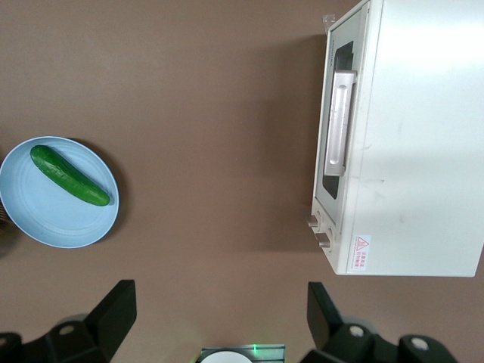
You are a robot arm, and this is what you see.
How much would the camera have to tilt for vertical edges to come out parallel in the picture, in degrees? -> About 74°.
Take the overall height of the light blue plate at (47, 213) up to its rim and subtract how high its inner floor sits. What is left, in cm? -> About 1.7 cm.
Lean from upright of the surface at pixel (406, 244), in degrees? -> About 89°.
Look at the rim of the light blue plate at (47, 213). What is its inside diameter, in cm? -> About 21.2 cm.
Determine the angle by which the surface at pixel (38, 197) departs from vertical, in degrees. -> About 89°.
